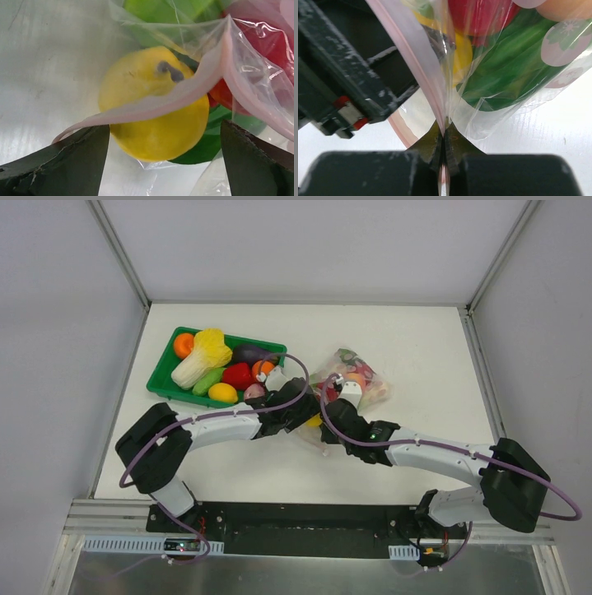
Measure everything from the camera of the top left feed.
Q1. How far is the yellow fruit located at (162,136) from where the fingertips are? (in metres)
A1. 0.018 metres

